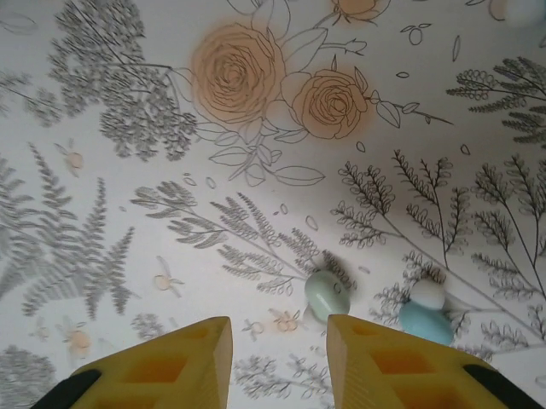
Would the horizontal pixel coordinate of the centre be smaller than that of the teal earbud at (425, 317)? Yes.
In the camera view, does sliding the teal earbud at (425, 317) toward the paler earbud at (327, 294) mean moving it right or left? Left.
